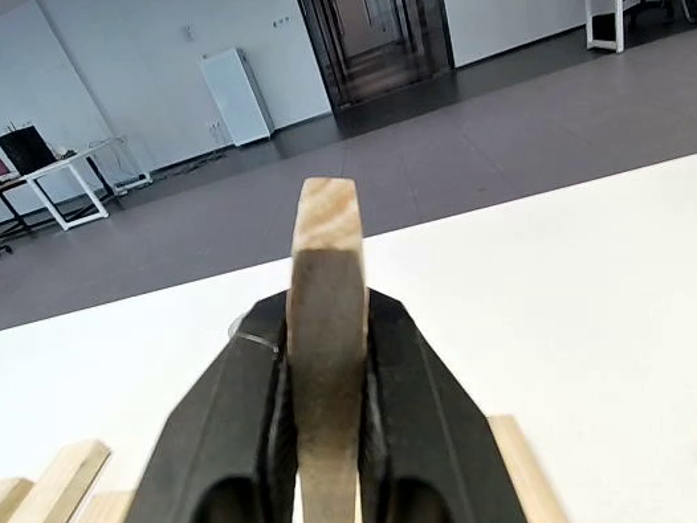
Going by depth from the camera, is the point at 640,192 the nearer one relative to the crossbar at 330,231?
No.
